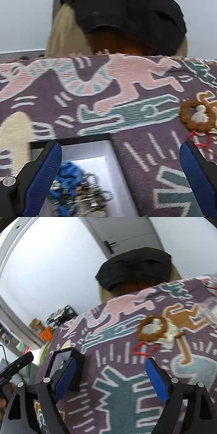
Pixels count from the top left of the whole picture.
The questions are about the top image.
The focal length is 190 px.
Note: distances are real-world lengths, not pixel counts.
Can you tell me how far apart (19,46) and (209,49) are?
1.560 meters

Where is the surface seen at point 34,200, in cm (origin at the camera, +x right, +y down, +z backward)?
(-3.4, 4.3, -7.5)

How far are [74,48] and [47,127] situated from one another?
33.7cm

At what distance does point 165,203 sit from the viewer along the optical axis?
23.5 centimetres

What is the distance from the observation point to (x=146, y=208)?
0.228m

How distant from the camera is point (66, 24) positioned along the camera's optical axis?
0.540m

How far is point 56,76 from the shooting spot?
0.381 metres

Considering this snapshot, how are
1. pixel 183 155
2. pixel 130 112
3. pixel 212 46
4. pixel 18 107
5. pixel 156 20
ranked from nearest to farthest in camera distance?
1. pixel 183 155
2. pixel 18 107
3. pixel 130 112
4. pixel 156 20
5. pixel 212 46

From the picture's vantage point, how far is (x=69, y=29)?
53.7 cm

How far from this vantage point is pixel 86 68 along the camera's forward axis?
1.319 ft

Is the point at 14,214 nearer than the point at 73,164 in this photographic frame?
Yes

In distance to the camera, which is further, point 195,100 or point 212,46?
point 212,46

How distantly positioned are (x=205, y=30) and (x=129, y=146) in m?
1.124

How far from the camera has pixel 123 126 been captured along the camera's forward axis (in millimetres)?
324

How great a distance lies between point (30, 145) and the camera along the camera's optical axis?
208 mm

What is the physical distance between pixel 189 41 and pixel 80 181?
4.271 ft

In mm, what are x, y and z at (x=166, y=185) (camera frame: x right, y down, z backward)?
(84, 116, -255)

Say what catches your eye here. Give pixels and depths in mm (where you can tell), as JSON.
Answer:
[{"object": "patterned cloth", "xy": [142, 174], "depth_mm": 266}, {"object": "brown beaded bracelet", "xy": [198, 116]}, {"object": "black garment", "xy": [124, 14], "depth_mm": 577}, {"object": "red string", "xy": [192, 134]}, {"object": "open dark box", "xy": [118, 167], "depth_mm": 214}]
